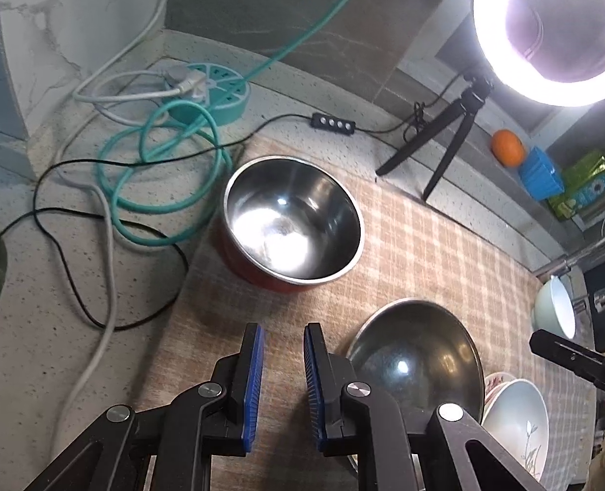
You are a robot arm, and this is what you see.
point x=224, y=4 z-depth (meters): 0.324
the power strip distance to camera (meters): 0.342
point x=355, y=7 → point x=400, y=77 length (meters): 0.177
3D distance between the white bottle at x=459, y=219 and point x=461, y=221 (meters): not in frame
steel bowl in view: yes
